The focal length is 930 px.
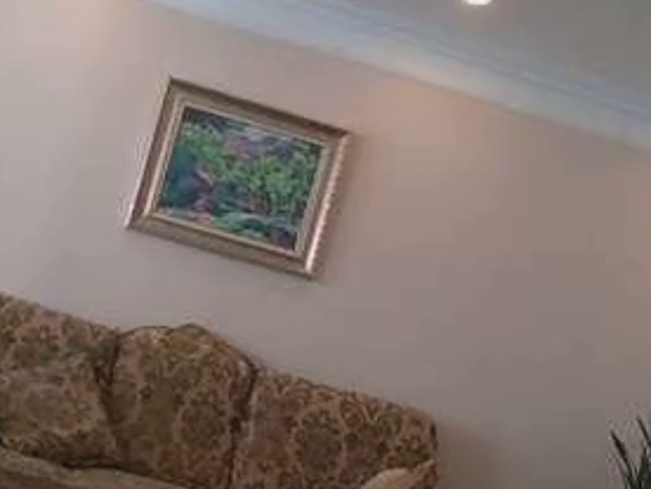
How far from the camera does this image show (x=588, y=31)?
12.206ft

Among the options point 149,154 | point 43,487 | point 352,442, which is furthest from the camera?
point 149,154

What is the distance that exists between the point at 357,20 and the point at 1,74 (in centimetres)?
150.5

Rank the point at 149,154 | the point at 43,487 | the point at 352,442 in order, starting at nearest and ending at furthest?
the point at 43,487 < the point at 352,442 < the point at 149,154

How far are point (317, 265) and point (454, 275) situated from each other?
59.4 centimetres

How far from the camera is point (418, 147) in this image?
13.266ft

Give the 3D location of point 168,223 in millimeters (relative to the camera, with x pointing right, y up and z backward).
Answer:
(-657, 82, -3846)

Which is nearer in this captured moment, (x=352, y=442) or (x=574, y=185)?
(x=352, y=442)

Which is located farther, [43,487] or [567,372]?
[567,372]

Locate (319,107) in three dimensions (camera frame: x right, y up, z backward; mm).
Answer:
(-32, 572, -4001)

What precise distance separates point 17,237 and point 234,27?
4.145 feet

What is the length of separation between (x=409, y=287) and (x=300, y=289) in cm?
46.5

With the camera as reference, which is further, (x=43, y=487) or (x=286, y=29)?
(x=286, y=29)

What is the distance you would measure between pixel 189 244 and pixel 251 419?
0.804m

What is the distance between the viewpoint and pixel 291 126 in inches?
155.70

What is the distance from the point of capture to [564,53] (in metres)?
3.983

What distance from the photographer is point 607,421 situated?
4.006 m

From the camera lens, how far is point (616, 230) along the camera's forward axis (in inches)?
162.60

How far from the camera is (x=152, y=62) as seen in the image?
391.8cm

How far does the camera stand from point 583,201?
4124 mm

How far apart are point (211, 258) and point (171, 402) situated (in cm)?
68.3

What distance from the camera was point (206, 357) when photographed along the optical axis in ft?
11.658

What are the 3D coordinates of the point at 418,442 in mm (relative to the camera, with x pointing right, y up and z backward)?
(358, -777, -3564)
